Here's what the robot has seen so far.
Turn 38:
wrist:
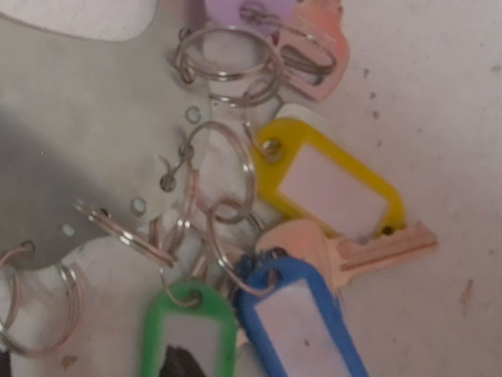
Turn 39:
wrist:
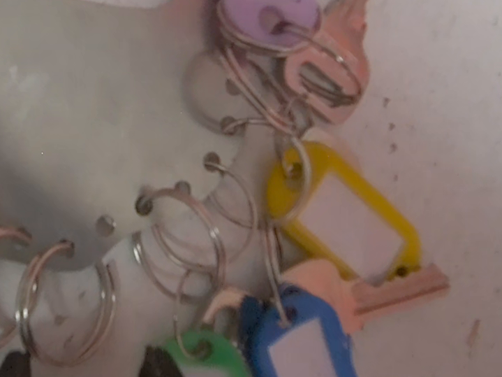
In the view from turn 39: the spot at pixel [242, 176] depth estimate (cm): 12.2
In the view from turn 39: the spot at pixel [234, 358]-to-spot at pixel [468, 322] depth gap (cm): 4.3
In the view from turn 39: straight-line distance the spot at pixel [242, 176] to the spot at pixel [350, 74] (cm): 3.8
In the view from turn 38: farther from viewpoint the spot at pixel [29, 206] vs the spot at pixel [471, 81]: spot at pixel [471, 81]
